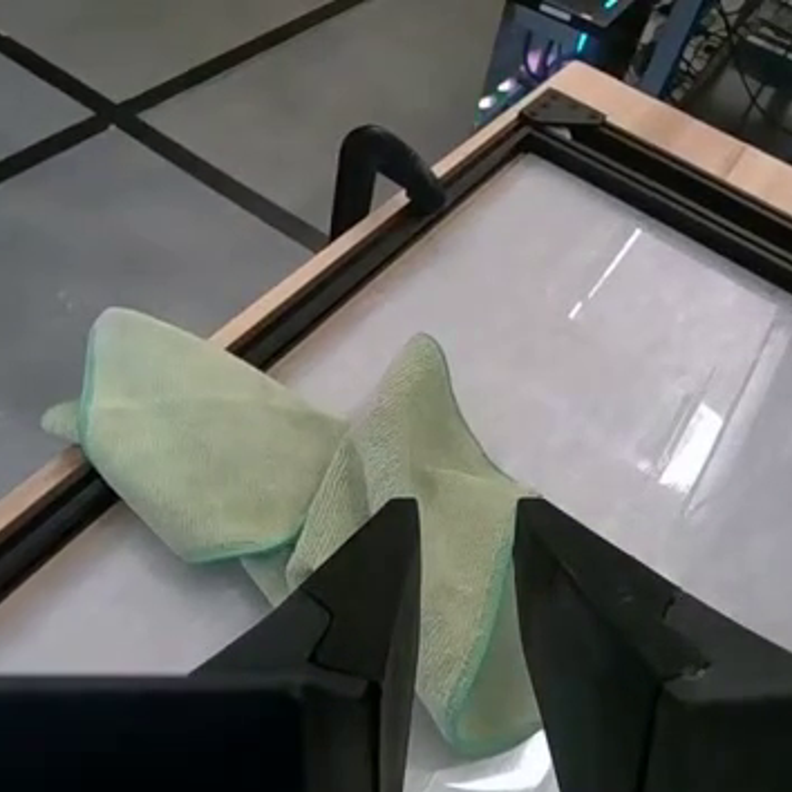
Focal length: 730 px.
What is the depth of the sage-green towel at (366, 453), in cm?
40.0
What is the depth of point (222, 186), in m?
1.886
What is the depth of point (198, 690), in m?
0.036
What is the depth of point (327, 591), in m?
0.074
